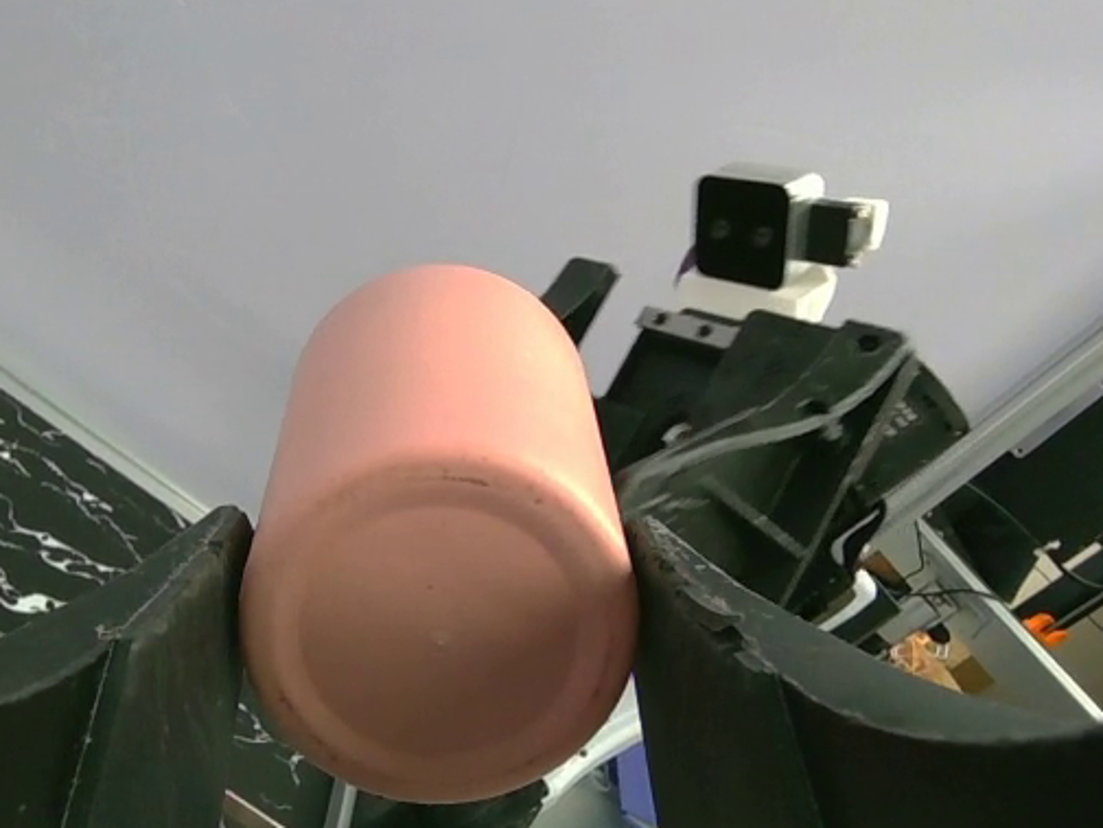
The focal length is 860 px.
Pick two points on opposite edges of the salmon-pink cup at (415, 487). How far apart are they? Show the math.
Physical size ≈ 10.1 cm
Endpoints: (379, 279), (470, 799)
Size in the image = √((470 − 379)² + (799 − 279)²) = 528 px
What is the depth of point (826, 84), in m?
0.68
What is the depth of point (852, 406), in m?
0.25
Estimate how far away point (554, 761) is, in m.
0.13
